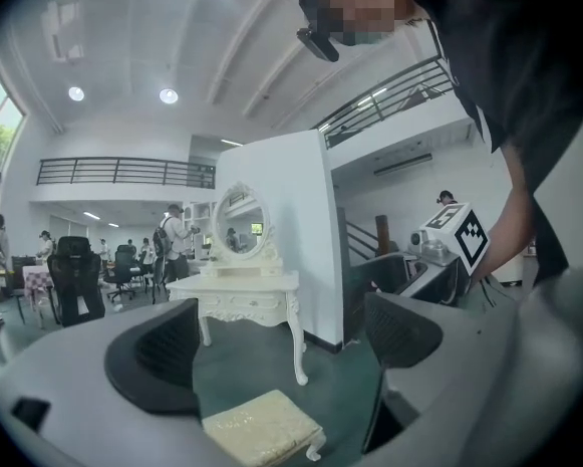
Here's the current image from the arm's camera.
Estimate how far from the lens the point at (344, 186) is. In centimeters, please. Just the number.
Answer: 413
Please report the distance between the lens and the point at (386, 109). In centimeters, please. Just the number.
Answer: 210
Let me know the depth of the point at (301, 192). In centimeters, please. Just the number.
Answer: 149
Estimate depth: the point at (295, 363). In centimeters, please. Just the number.
Answer: 90
Depth estimate for the point at (379, 224), please. In centimeters, please. Just the number.
Answer: 233
What's the z-distance of the point at (416, 163) from the camera in centimeters? Just the number.
Answer: 232
